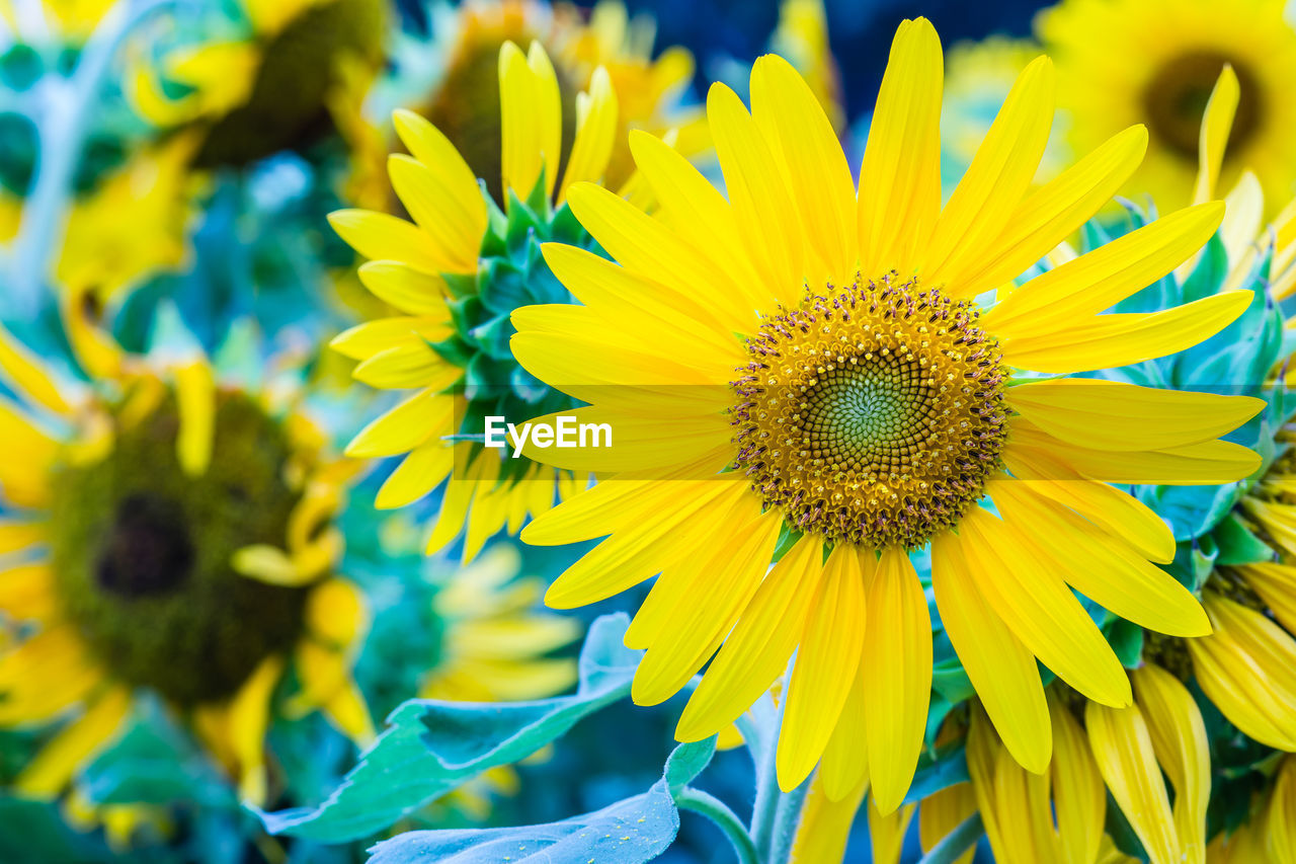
(1) Which is farther away in this picture, the elongated yellow petal at <1129, 412> or the green leaf at <458, 747>?
a) the green leaf
b) the elongated yellow petal
Solution: a)
(2) Is the sunflower disc floret at <873, 412> more than 0.2 m from where the picture was taken?
a) Yes
b) No
Solution: a)
(3) how far away is pixel <967, 548> from the camera in this shot
a) 0.772 m
b) 1.640 m
c) 0.171 m
d) 0.363 m
Solution: d)
